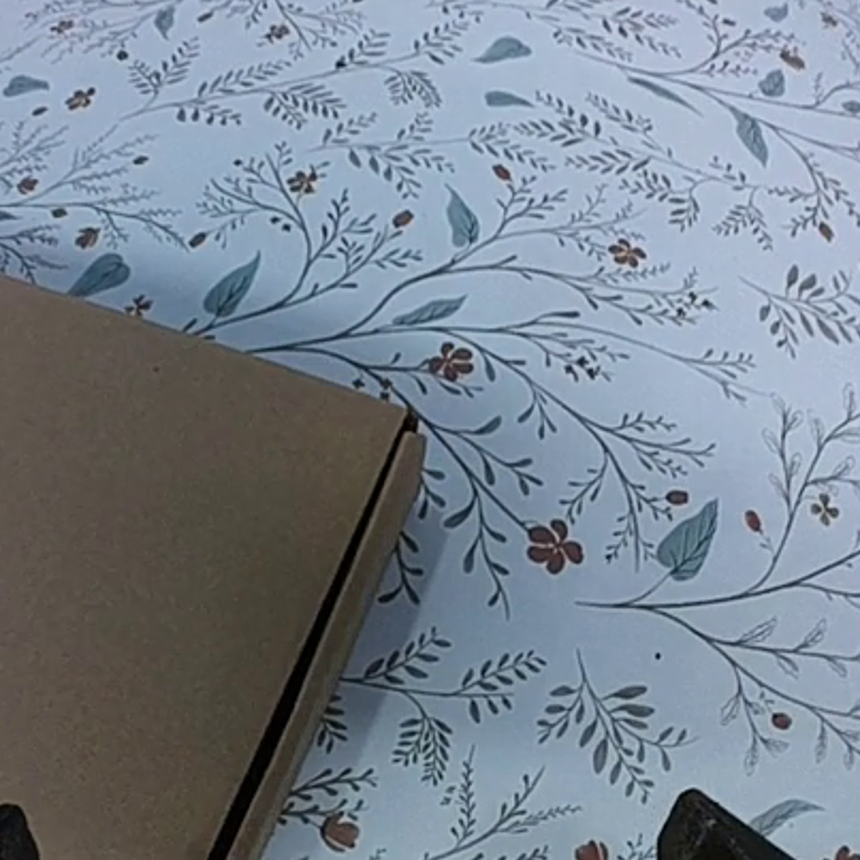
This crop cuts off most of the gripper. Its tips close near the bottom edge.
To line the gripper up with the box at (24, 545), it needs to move 9 cm to the left.
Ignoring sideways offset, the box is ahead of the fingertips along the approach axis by 10 cm.
